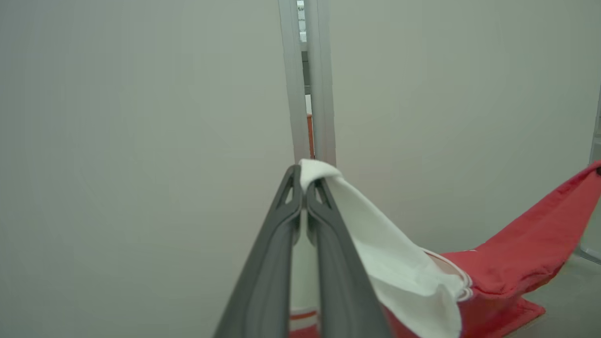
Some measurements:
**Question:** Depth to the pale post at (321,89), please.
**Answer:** 408 millimeters

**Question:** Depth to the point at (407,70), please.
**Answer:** 448 millimeters

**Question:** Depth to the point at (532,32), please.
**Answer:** 529 millimeters

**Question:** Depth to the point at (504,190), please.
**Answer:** 592 millimeters

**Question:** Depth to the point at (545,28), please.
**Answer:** 541 millimeters

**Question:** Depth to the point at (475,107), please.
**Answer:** 513 millimeters

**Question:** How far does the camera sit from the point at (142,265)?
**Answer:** 373 millimeters

